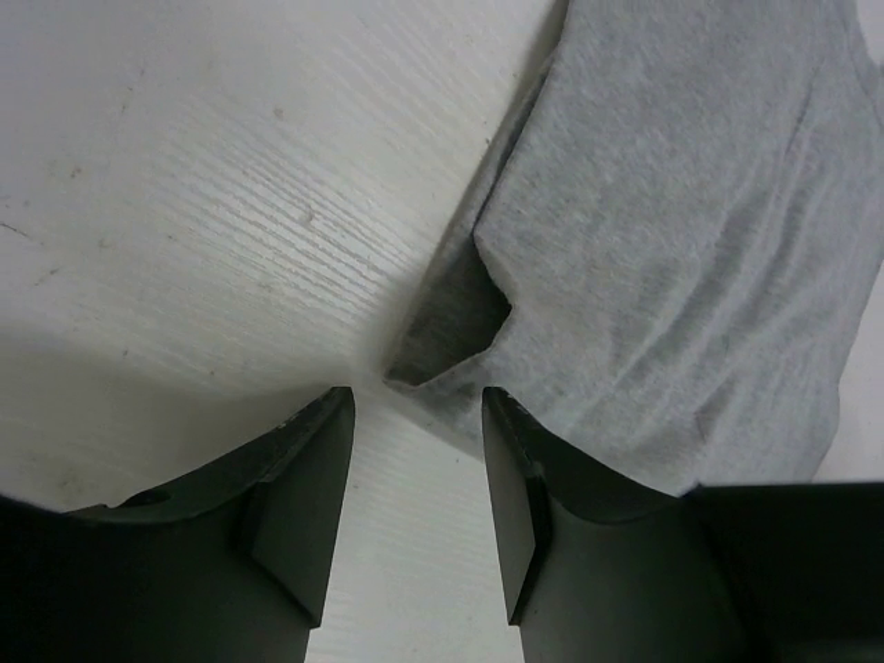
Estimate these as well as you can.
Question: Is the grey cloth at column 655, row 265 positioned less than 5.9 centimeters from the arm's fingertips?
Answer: no

